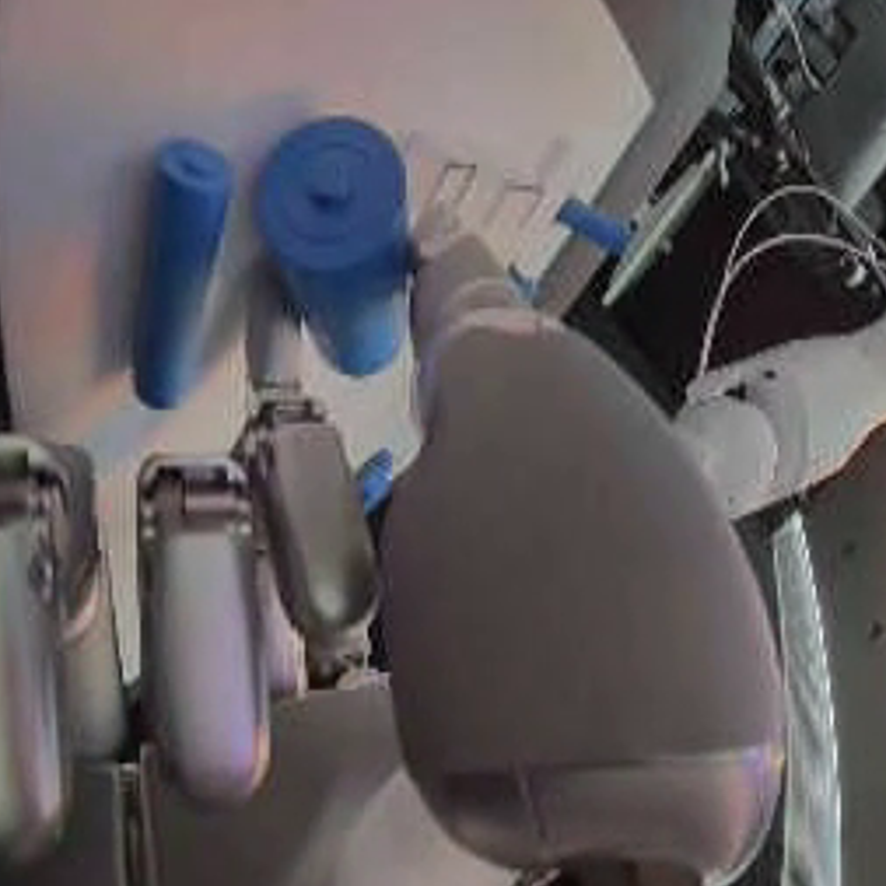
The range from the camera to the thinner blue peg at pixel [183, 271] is 8.3 cm.
